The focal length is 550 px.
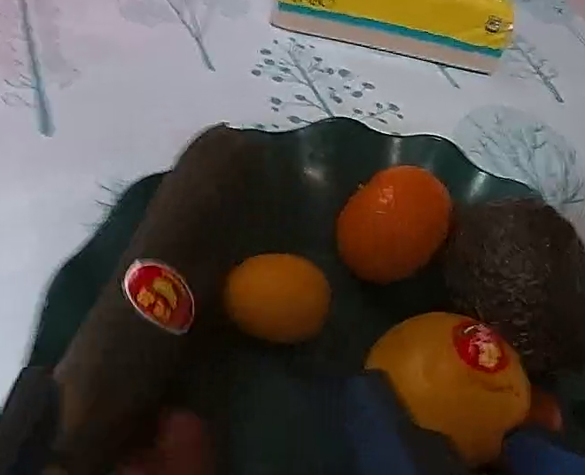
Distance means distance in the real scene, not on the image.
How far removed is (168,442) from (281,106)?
17.4cm

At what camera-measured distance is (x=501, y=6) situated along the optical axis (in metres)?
0.268

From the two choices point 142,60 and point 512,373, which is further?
point 142,60

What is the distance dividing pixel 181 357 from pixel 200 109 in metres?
0.136

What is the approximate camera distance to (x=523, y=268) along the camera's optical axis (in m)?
0.174

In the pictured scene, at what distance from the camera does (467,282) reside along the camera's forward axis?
0.181 m

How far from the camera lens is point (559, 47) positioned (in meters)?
0.344

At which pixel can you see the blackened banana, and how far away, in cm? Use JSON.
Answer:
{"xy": [148, 296], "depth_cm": 16.3}

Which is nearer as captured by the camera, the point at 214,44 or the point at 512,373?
the point at 512,373

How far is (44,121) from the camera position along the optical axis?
24.0cm

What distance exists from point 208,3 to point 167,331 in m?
0.219

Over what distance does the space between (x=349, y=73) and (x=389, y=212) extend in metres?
0.123

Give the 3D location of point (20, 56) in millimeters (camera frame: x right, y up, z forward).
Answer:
(-146, 101, 261)

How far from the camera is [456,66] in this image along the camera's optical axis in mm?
306

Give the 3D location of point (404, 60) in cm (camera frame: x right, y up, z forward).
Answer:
(6.7, 10.1, 30.1)

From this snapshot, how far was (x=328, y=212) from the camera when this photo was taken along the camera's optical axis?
8.83 inches

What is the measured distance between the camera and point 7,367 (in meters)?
0.180

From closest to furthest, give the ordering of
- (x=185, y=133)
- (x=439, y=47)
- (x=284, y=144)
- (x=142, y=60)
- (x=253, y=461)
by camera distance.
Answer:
(x=253, y=461) < (x=284, y=144) < (x=185, y=133) < (x=142, y=60) < (x=439, y=47)
